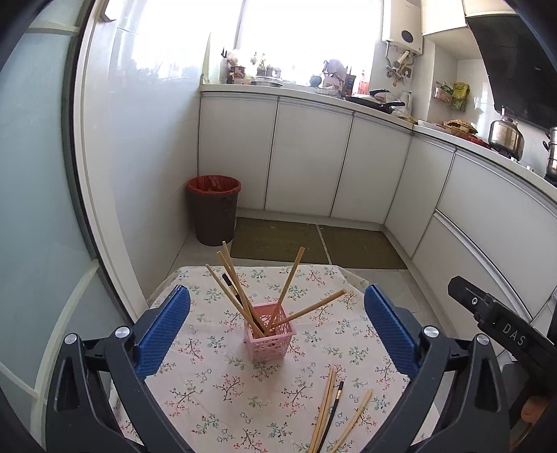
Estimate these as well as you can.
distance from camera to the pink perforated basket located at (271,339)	12 inches
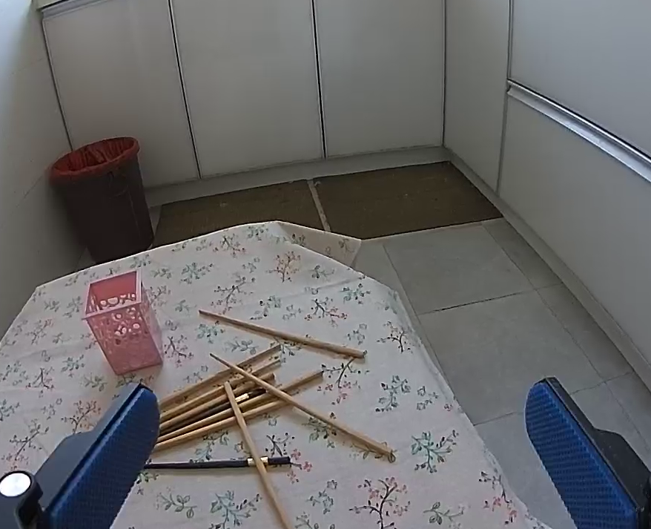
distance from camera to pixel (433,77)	53 inches
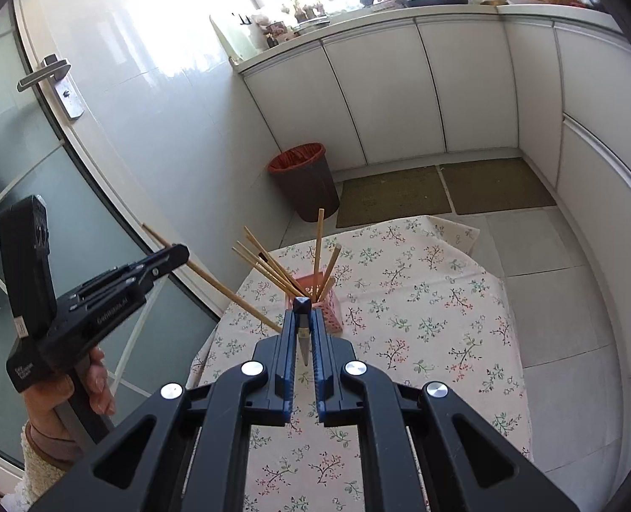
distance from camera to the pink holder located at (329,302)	17 inches
